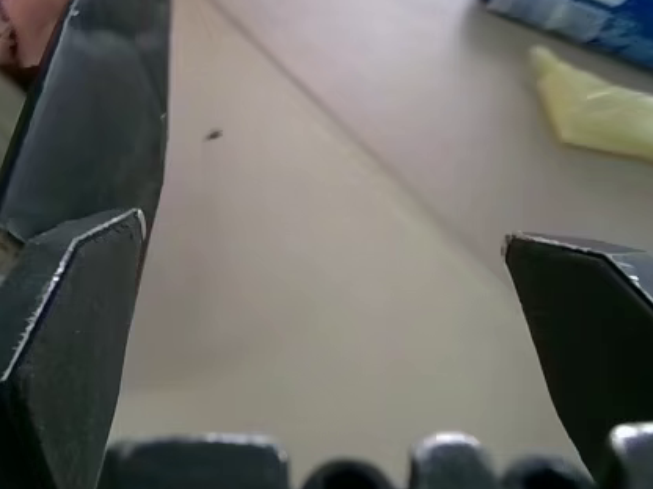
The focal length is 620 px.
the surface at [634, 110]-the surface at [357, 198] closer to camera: surface at [357, 198]
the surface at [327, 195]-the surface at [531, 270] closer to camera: surface at [531, 270]
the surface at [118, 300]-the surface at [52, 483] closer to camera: surface at [52, 483]
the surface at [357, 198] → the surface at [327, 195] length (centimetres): 1.0
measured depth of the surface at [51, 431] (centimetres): 6.0
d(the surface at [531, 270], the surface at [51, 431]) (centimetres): 7.0
